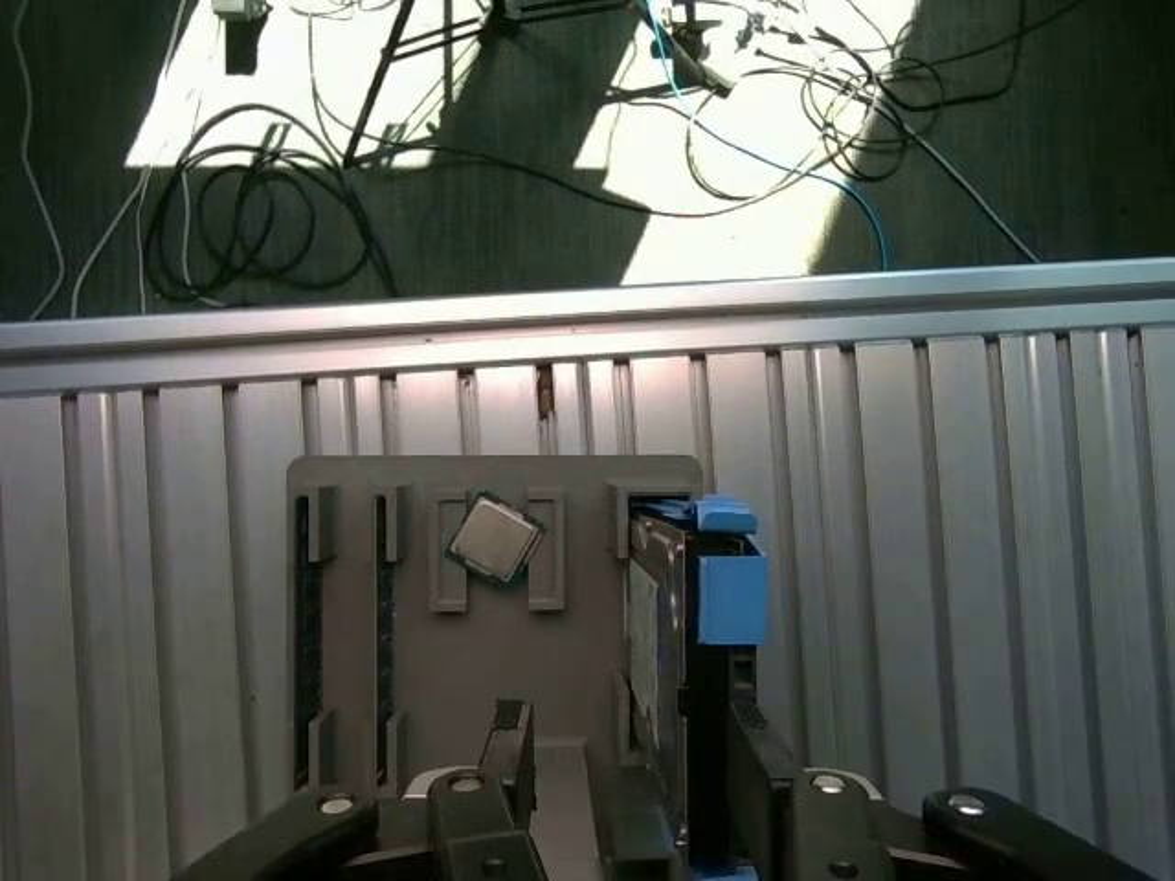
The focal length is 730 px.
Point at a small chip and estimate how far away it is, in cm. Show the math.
Pixel: (496, 542)
Opposite edges: (463, 521), (528, 559)
Span in pixels = √((528 − 463)² + (559 − 521)²) = 75 px
Real span ≈ 3.6 cm
Depth = focal length × real span ÷ span in pixels = 730 × 3.6 ÷ 75 = 35.0 cm
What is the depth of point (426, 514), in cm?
35.6
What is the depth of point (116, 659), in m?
0.359
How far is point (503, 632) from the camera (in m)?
0.359
